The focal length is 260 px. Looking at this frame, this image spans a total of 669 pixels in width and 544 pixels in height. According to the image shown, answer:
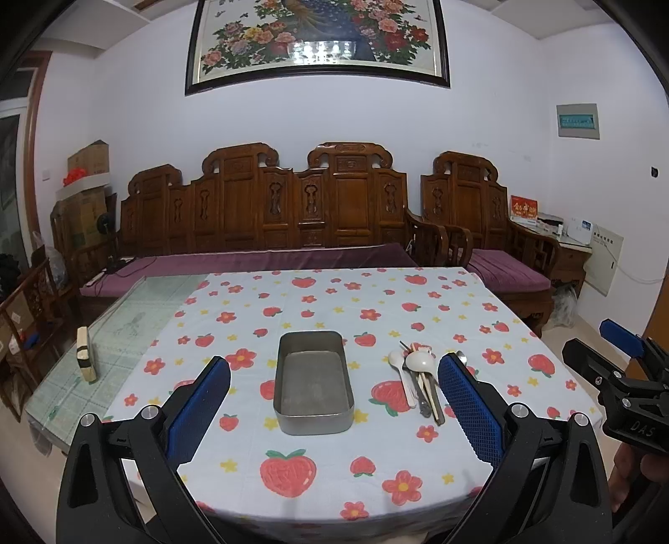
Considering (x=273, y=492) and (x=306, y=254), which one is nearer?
(x=273, y=492)

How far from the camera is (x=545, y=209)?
1.503m

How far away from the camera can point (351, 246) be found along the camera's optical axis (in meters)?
1.528

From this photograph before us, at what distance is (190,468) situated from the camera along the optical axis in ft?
0.878

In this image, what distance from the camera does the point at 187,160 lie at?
1.406 m

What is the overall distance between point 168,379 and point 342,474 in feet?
1.284

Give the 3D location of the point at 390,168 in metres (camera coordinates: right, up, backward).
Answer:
(0.352, 0.728, -1.464)

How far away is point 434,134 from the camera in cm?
139.4

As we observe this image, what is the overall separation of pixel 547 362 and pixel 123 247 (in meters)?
2.445

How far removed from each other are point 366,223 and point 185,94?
159.8 cm

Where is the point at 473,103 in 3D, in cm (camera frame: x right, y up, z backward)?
(98.5, 127.6, -127.7)

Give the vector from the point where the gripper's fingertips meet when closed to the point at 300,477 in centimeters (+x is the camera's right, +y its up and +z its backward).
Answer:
(-4.7, -23.4, -15.2)

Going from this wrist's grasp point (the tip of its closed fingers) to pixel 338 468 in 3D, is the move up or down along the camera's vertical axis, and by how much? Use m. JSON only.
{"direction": "down", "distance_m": 0.227}

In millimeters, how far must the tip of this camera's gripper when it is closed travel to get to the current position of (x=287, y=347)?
406

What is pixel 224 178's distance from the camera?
4.741ft

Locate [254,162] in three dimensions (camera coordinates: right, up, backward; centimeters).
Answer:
(-49.6, 76.4, -142.3)

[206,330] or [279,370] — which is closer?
[279,370]

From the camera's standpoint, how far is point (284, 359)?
513 mm

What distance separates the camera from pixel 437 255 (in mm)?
1058

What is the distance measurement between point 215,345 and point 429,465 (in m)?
0.503

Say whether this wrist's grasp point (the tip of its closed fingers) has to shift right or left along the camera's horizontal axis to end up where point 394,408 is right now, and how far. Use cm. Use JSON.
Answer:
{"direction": "right", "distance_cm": 10.4}

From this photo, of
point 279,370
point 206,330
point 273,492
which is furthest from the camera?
point 206,330

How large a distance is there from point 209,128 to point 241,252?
897 mm

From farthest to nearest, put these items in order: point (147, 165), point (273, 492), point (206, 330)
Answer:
point (147, 165)
point (206, 330)
point (273, 492)

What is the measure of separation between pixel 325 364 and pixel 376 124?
1.486 m

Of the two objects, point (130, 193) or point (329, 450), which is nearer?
point (329, 450)

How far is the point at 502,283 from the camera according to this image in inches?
41.27
